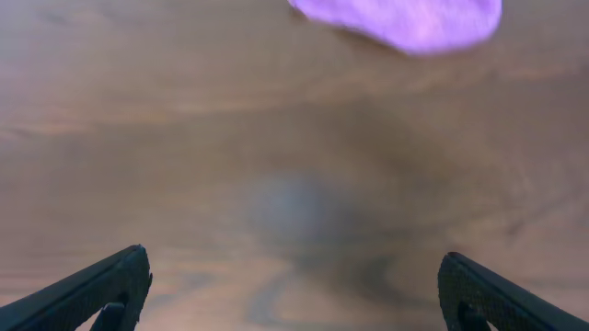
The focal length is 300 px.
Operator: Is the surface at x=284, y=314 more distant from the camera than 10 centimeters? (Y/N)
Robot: Y
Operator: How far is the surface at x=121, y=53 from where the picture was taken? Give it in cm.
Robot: Roughly 41 centimeters.
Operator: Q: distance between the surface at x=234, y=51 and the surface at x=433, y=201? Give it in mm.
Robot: Straight line: 304 millimeters.
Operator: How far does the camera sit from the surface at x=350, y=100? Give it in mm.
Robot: Somewhere near 343 millimeters.
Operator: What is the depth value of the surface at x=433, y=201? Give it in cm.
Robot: Close to 27 centimeters.
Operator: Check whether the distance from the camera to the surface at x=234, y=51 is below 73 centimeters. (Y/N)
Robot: Y
